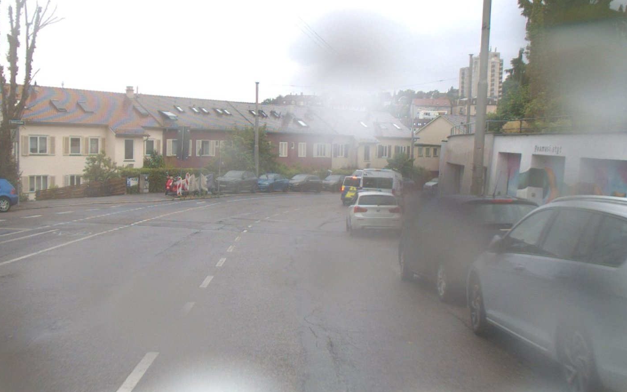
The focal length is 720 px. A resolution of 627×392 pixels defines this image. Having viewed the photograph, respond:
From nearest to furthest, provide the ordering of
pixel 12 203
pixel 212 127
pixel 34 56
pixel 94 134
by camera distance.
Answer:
pixel 12 203 < pixel 34 56 < pixel 94 134 < pixel 212 127

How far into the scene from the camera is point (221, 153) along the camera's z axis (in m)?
60.2

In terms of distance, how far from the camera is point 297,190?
6098 cm

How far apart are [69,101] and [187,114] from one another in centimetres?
1191

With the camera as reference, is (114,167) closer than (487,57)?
No

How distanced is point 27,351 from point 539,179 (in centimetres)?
1581

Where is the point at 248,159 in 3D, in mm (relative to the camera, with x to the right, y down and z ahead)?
(-5493, -2899, 59821)

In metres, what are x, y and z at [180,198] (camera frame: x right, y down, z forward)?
(-8.02, 0.16, 43.02)

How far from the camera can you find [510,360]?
658 cm

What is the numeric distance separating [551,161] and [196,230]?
10586 mm

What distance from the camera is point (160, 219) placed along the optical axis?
2665 cm

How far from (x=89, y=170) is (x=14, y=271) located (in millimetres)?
40169

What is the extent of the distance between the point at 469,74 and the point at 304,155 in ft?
92.2

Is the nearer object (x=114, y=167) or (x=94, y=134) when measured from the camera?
(x=114, y=167)

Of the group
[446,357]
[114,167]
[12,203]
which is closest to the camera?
[446,357]

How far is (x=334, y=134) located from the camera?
79697 mm

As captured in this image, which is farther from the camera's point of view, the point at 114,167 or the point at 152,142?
the point at 152,142

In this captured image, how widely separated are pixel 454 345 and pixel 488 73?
56.8 feet

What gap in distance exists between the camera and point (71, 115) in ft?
188

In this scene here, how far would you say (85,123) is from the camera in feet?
187

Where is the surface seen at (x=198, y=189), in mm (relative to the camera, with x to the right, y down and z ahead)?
(-7423, -402, 46147)

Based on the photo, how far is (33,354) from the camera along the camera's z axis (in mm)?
6466

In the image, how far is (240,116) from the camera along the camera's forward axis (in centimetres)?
7301
